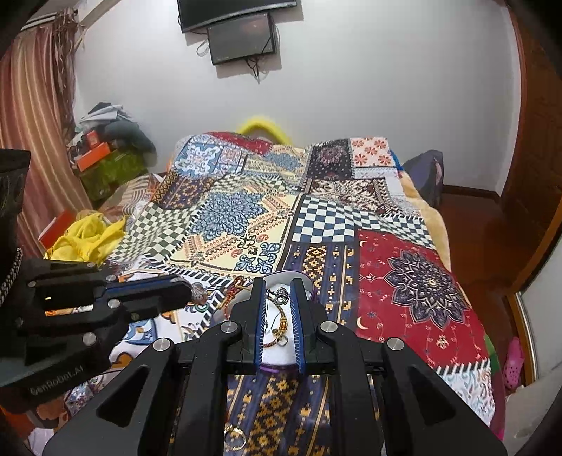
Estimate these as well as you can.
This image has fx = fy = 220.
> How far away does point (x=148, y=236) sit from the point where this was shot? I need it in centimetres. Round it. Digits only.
43
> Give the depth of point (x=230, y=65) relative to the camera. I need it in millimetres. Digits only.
1044
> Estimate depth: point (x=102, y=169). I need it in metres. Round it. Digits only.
1.14
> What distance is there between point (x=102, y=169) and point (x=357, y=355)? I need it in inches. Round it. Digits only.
68
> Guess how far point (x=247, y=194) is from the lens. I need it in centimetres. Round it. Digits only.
39
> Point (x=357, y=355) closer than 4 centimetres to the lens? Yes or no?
no
